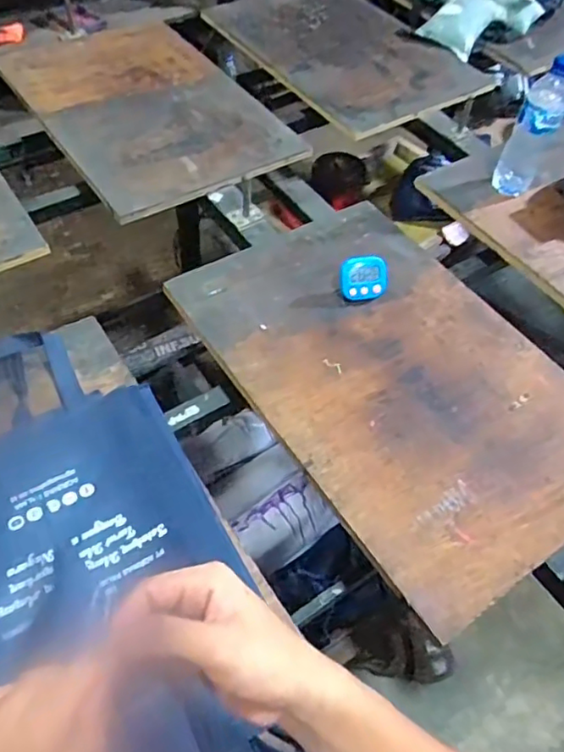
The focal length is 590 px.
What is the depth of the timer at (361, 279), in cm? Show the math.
Opposite edges: (339, 279), (388, 279)
Physical span ~ 7.1 cm
Span in pixels = 388 - 339 = 49 px
Depth = focal length * physical span / span in pixels = 590 * 7.1 / 49 = 85.5 cm
